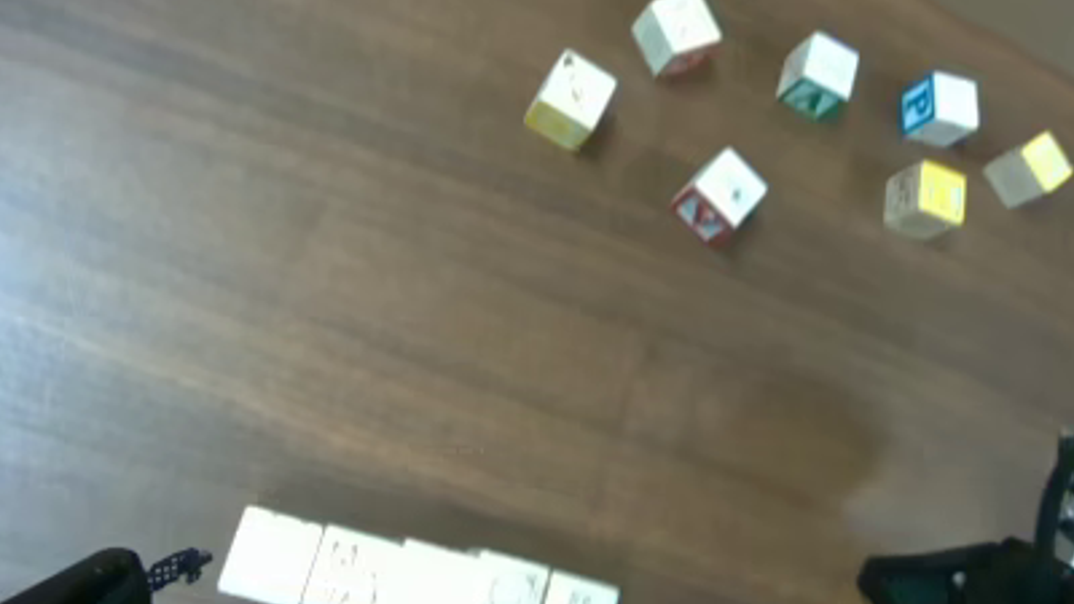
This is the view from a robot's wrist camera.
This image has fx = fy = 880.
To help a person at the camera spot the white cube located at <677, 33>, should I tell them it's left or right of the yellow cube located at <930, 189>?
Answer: Left.
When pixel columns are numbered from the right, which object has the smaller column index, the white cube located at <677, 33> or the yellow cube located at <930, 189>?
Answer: The yellow cube.
